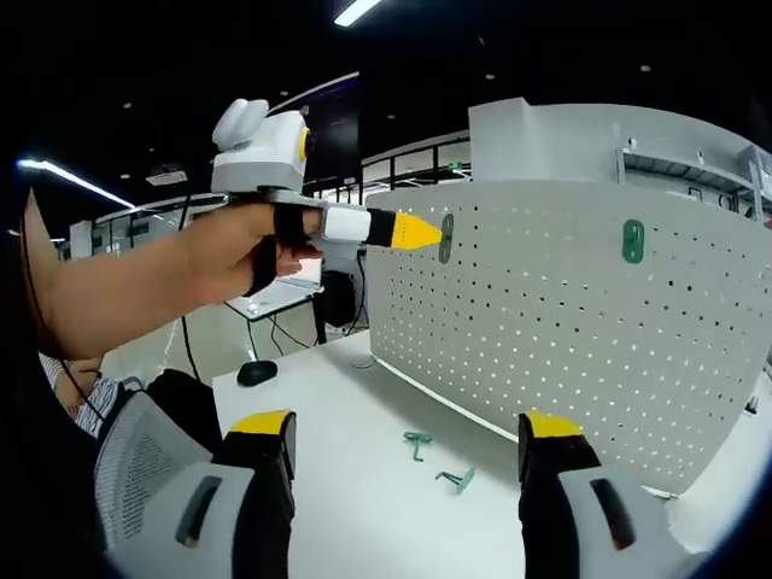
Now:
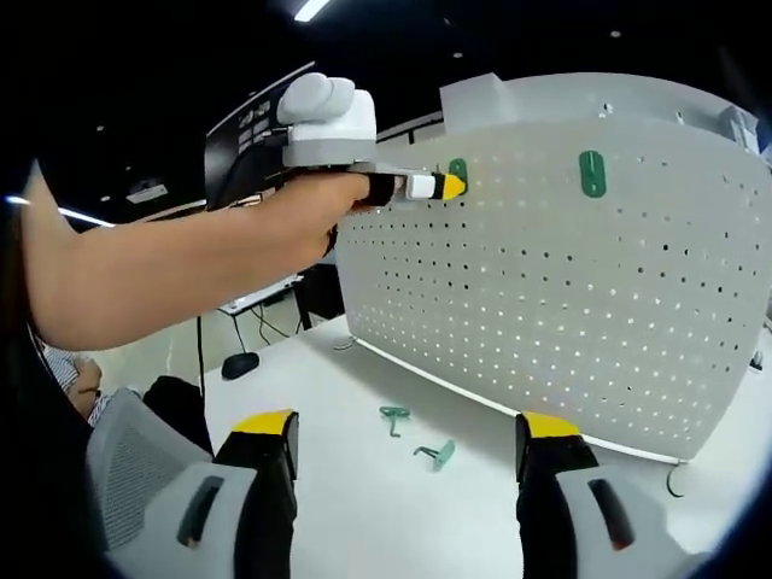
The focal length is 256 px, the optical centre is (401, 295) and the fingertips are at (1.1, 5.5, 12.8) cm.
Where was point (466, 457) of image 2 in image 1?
[486, 484]
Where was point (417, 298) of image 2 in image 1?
[436, 326]
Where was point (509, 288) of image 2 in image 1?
[525, 329]
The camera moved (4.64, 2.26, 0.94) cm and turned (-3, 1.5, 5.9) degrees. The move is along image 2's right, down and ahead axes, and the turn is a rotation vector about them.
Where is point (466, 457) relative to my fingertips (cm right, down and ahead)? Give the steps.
Match in image 1: (486, 484)
Lens distortion: too large to triangulate
Estimated depth ≈ 26.1 cm
Right of the camera ≈ 8.0 cm
Down from the camera ≈ 19.9 cm
Offset = (right, down, depth) − fingertips = (8.0, 19.9, 26.1) − (1.1, 5.5, 12.8) = (6.9, 14.4, 13.3) cm
Between the fingers? no
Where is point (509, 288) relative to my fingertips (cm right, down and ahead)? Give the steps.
Match in image 1: (525, 329)
Lens distortion: too large to triangulate
Estimated depth ≈ 27.3 cm
Right of the camera ≈ 12.3 cm
Down from the camera ≈ -0.8 cm
Offset = (right, down, depth) − fingertips = (12.3, -0.8, 27.3) − (1.1, 5.5, 12.8) = (11.2, -6.3, 14.5) cm
Between the fingers? no
